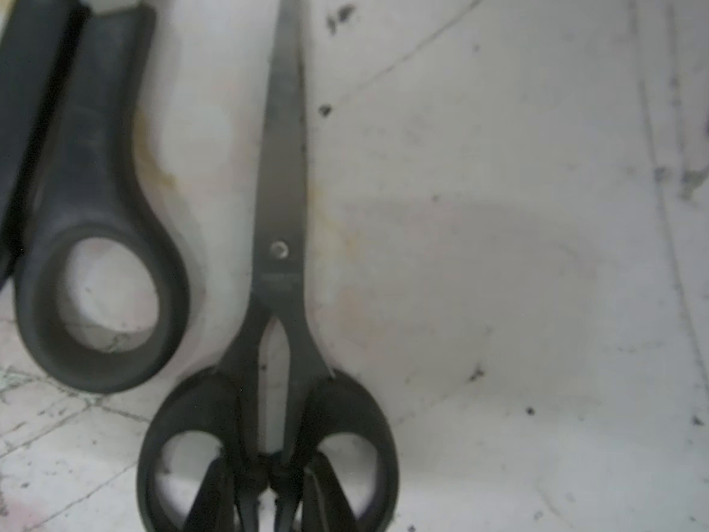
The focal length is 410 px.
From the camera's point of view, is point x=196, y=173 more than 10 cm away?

No.

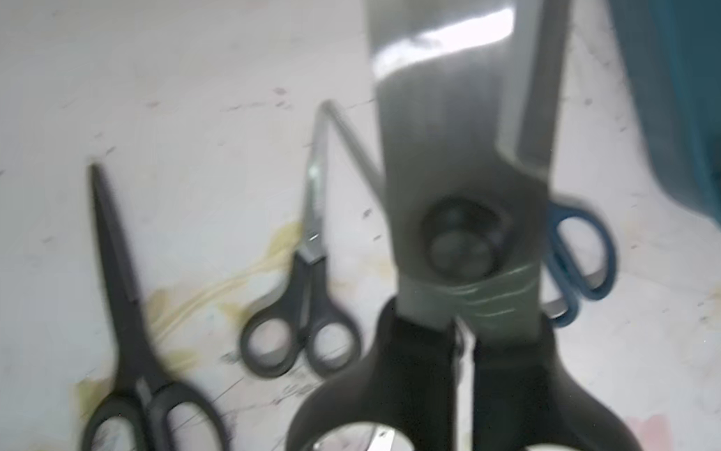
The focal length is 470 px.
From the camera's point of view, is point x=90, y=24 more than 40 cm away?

No.

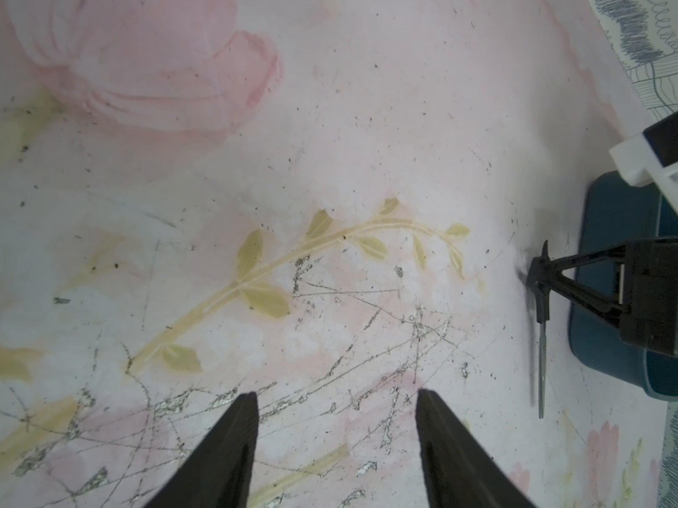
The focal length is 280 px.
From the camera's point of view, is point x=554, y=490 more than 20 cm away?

Yes.

